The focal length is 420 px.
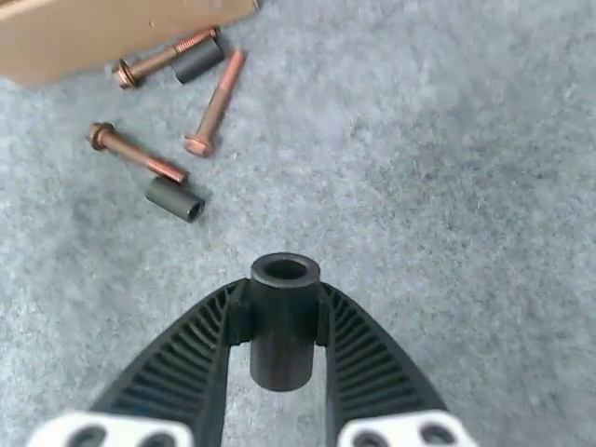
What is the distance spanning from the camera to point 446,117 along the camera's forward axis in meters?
0.254

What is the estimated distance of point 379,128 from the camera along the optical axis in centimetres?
26.1

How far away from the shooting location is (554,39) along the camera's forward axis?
0.815ft

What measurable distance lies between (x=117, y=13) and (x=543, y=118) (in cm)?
26.2

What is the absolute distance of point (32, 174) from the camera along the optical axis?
0.305 meters

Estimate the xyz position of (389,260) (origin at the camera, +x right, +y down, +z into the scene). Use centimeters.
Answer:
(4.9, 2.2, 25.0)

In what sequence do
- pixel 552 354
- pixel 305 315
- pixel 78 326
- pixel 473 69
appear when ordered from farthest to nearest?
pixel 78 326 > pixel 473 69 > pixel 552 354 > pixel 305 315

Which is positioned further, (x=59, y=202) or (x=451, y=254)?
(x=59, y=202)

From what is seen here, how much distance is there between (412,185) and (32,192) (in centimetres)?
26.6

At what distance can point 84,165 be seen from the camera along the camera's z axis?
298mm

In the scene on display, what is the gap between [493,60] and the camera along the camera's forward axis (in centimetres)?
25.4

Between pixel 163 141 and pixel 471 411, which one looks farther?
pixel 163 141

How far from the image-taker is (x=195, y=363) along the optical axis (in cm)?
9.4

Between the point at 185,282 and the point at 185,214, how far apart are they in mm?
44

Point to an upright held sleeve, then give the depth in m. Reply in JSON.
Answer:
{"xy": [282, 359], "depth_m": 0.124}

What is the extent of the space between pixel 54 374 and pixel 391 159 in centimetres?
26.2

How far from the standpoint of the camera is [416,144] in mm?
256

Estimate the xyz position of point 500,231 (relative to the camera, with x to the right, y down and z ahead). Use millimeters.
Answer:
(111, 4, 241)
